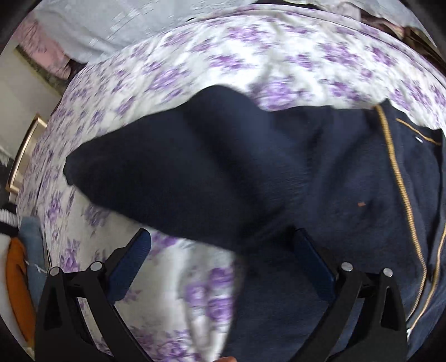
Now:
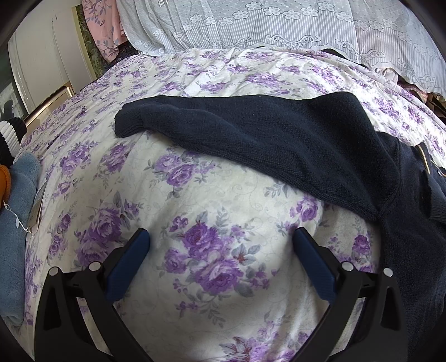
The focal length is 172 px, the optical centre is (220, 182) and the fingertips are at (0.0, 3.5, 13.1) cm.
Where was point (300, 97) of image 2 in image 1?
[189, 94]
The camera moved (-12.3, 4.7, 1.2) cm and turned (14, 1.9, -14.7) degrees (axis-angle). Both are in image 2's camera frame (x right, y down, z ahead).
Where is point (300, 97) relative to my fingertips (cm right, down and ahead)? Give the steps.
In image 1: (189, 94)
Lens distortion: too large to triangulate
Depth ≈ 18.5 cm
Right of the camera ≈ 10.3 cm
Down from the camera ≈ -11.1 cm
Offset = (right, down, depth) − fingertips = (10.3, -11.1, 18.5) − (0.0, 3.5, 13.1) = (10.3, -14.6, 5.4) cm
Between the fingers? no
